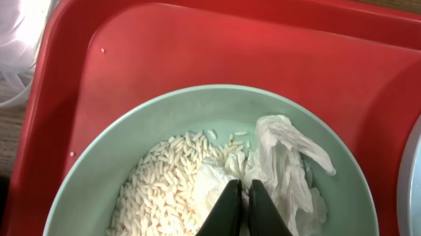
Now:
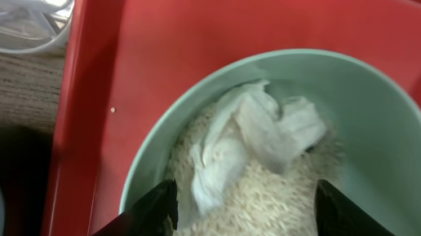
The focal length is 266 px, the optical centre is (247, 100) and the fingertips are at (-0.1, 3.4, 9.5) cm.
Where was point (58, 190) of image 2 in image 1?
[10, 233]
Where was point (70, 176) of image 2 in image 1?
[24, 217]
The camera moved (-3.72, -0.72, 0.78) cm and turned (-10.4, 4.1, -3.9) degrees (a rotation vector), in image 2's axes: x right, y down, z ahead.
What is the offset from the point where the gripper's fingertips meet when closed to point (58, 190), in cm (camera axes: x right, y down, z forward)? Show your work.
Same point in image 1: (10, 233)
Lens distortion: small
With the camera's turn undone = (10, 233) rotated by (10.4, -4.1, 3.9) degrees = (-16, 167)
Disparity in x = -16 - 58 = -74 px
Pixels from centre = -16 - 247 = -263 px
Depth = (focal length × move right - pixels from centre × move ahead) / disparity = (266 × (-3.72) - (-263) × 0.78) / (-74) = (-989.52 - (-205.14)) / (-74) = -784.38 / (-74) = 10.6 cm
Right of the camera ≈ -7.7 cm
Down from the camera ≈ 3.6 cm
Offset = (right, down, depth) - fingertips = (-7.7, 3.6, 10.6) - (-0.1, 3.4, 9.5) = (-7.6, 0.2, 1.1) cm
Would closing now pinch that exact spot? no
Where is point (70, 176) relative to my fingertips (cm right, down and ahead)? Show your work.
Same point in image 1: (24, 217)
Lens distortion: small
With the camera's turn undone = (24, 217) rotated by (10.4, -4.1, 3.9) degrees = (-2, 153)
Disparity in x = -2 - 70 = -72 px
Pixels from centre = -2 - 247 = -249 px
Depth = (focal length × move right - pixels from centre × move ahead) / disparity = (266 × (-3.72) - (-249) × 0.78) / (-72) = (-989.52 - (-194.22)) / (-72) = -795.3 / (-72) = 11.0 cm
Right of the camera = (x - centre x) × depth / focal length = (70 - 247) × 11.0 / 266 = -7.3 cm
Down from the camera = (y - centre y) × depth / focal length = (176 - 100) × 11.0 / 266 = 3.1 cm
Offset = (right, down, depth) - fingertips = (-7.3, 3.1, 11.0) - (-0.1, 3.4, 9.5) = (-7.2, -0.3, 1.5) cm
Would closing now pinch that exact spot? no
